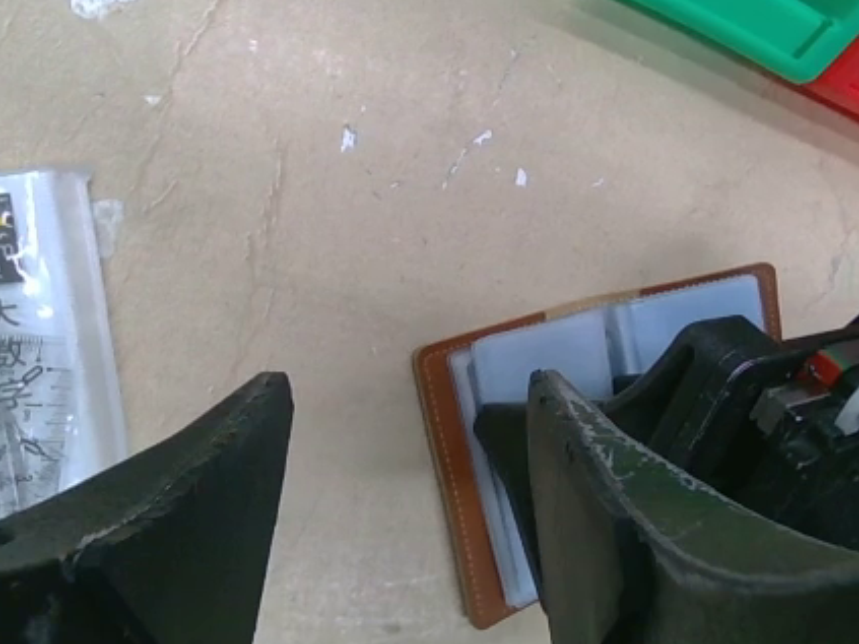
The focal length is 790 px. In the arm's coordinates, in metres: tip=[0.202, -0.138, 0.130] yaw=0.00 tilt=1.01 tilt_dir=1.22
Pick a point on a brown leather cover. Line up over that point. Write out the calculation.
Brown leather cover: at (478, 575)
Spot straight below the gripper: (245, 364)
Offset right in the picture ≈ 0.084 m
Offset up in the picture ≈ -0.077 m
Picture right, in the arm's axes = (cos(yaw), sin(yaw)) = (cos(0.00), sin(0.00)) = (1.000, 0.000)
Picture up, in the arm's axes = (-sin(yaw), cos(yaw)) = (0.000, 1.000)
Move = offset right × picture right + offset up × picture up = 0.084 × (1.000, 0.000) + (-0.077) × (0.000, 1.000) = (0.084, -0.077) m
Target = tip + move = (0.202, -0.138) + (0.084, -0.077) = (0.286, -0.215) m
Length of the move = √(0.084² + (-0.077)²) = 0.114 m
Lined up before the move (within 0.02 m)? 0.114 ≥ 0.02, so no
